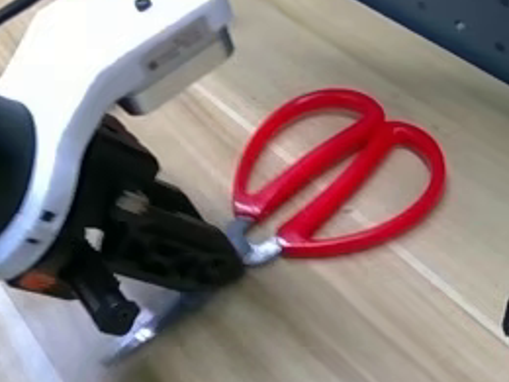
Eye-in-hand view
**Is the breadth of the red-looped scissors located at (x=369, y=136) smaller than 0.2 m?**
Yes

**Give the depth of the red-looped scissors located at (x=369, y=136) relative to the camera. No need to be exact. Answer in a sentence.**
The red-looped scissors located at (x=369, y=136) has a depth from the camera of 35 cm.

